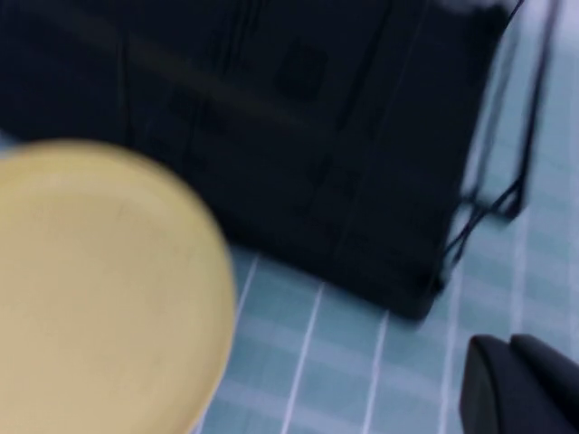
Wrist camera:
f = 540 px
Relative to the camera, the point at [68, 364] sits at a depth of 0.305 m.
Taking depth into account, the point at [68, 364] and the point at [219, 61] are 0.249 m apart.
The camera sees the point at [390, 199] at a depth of 0.407 m.
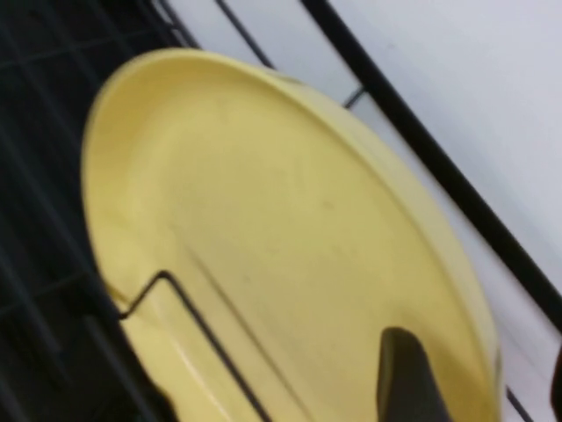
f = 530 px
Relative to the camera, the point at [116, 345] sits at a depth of 0.270 m.
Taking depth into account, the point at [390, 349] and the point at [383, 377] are 0.009 m apart.
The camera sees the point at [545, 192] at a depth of 0.251 m.
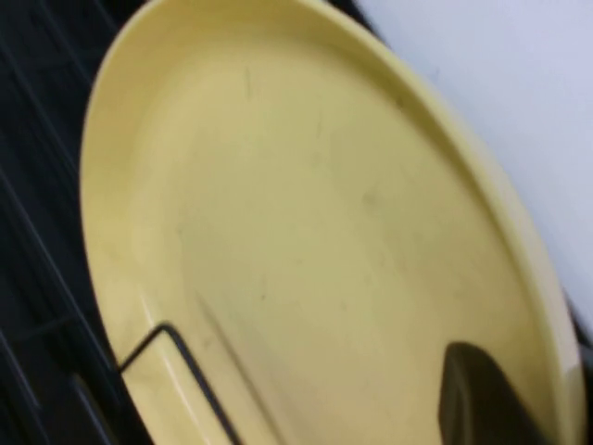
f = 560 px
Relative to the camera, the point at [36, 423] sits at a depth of 0.247 m.
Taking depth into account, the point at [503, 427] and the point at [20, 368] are 0.231 m apart.
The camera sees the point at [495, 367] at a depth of 0.101 m.
